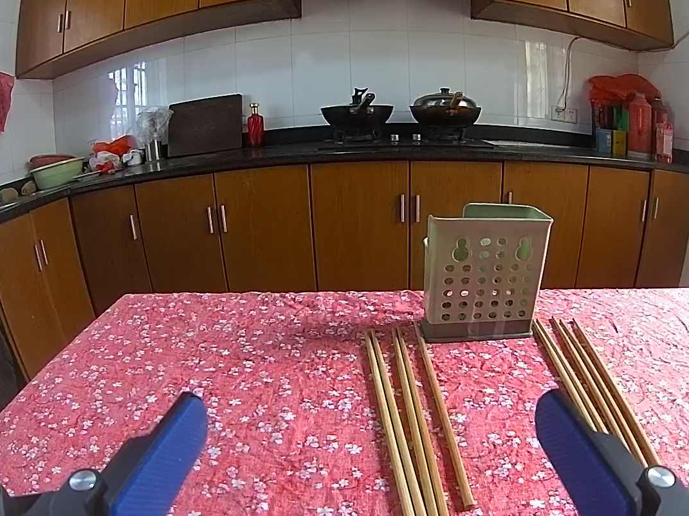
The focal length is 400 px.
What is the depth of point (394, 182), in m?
1.463
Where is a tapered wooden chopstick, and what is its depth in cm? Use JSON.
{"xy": [423, 347], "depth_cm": 41.7}
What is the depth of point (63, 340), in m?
1.326
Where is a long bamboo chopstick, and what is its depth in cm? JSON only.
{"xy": [376, 376], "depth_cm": 37.0}
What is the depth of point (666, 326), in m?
0.440
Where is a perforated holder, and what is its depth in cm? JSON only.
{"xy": [484, 257], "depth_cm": 39.6}
